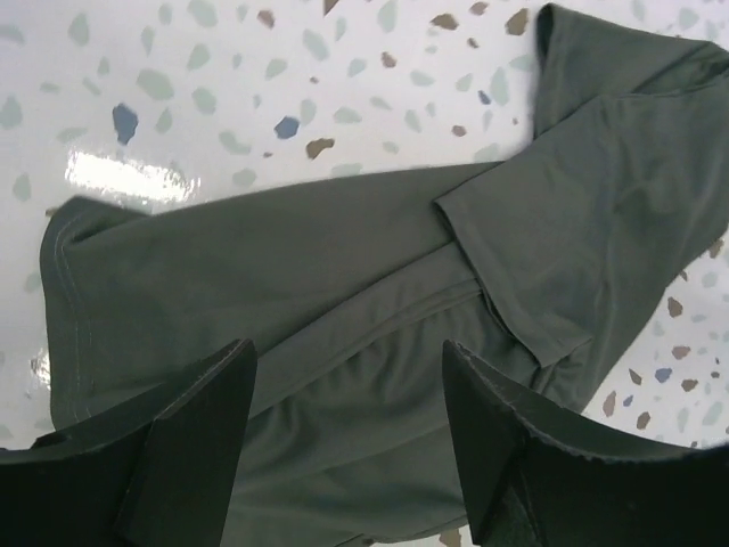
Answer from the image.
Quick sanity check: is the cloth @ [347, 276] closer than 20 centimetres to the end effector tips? Yes.
